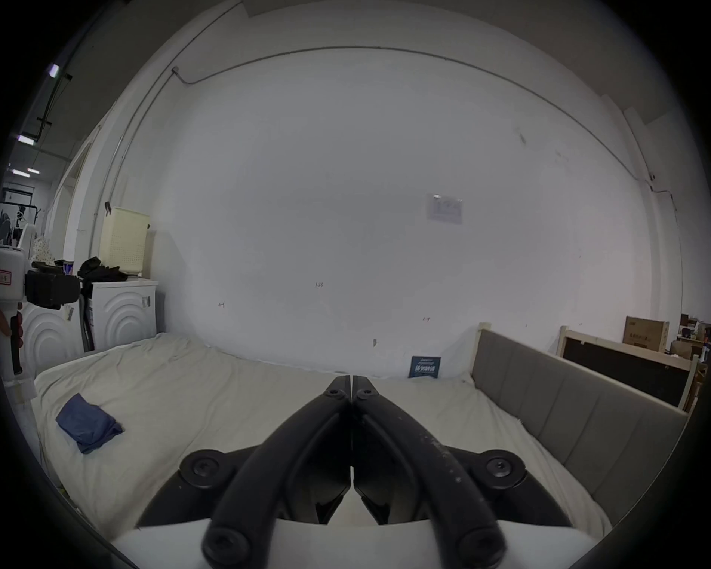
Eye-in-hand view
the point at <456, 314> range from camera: 111.8cm
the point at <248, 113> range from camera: 115.5cm
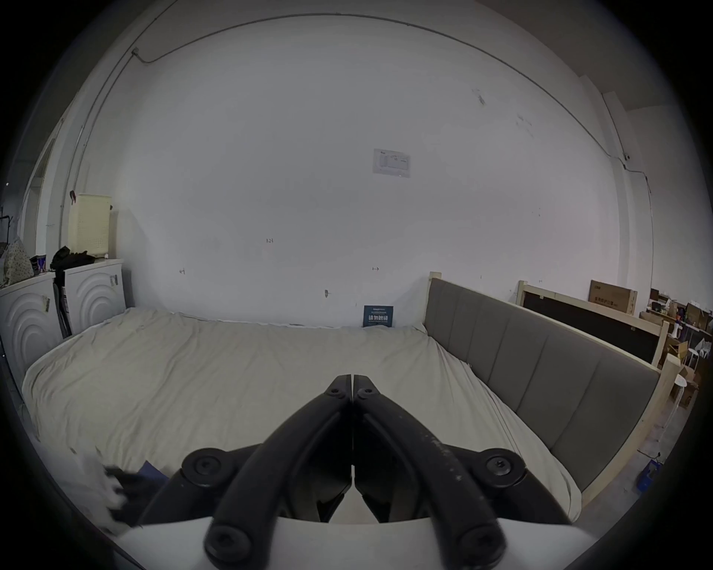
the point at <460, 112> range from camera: 105.2cm
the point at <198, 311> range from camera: 111.6cm
